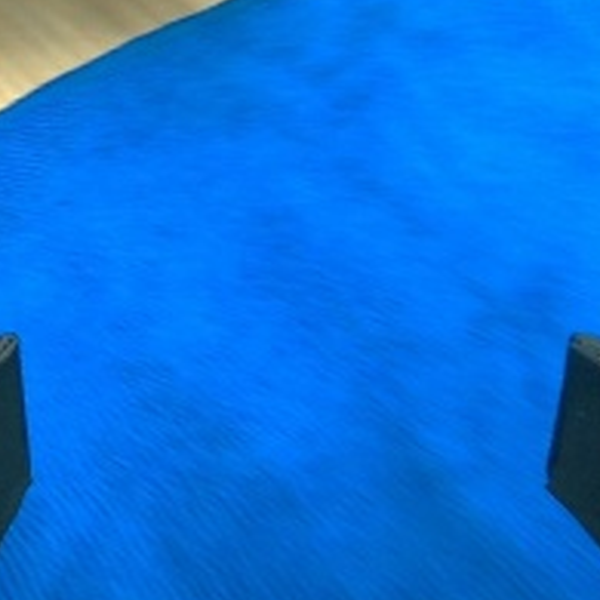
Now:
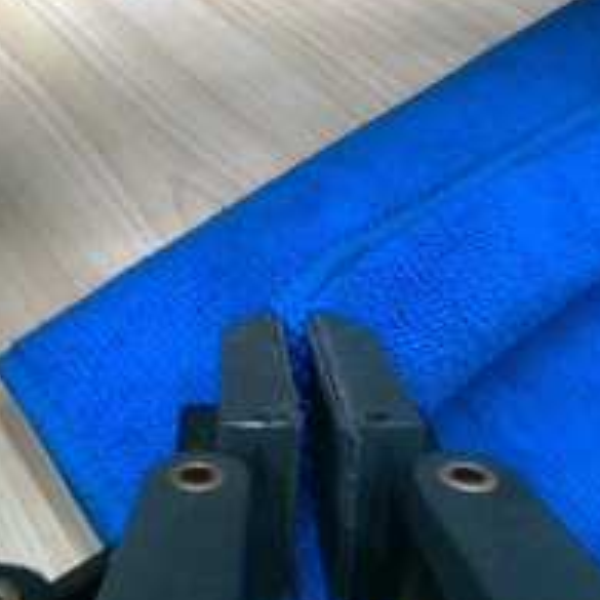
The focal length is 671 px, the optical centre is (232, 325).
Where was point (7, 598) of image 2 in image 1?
on the gripper
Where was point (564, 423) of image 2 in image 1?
[122, 523]
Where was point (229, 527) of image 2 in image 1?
on the gripper
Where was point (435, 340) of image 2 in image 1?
out of view
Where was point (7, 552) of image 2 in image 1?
out of view
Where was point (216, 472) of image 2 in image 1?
on the gripper
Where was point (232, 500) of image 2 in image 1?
on the gripper
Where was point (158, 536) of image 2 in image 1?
on the gripper
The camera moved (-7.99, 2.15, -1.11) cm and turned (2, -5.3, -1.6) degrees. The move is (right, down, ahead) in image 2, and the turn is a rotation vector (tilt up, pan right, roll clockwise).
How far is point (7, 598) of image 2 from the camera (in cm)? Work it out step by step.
Match in image 1: it moves with the camera, so can't triangulate
Depth ≈ 5.7 cm
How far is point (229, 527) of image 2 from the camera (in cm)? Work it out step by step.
Match in image 1: it moves with the camera, so can't triangulate
Depth ≈ 6.2 cm
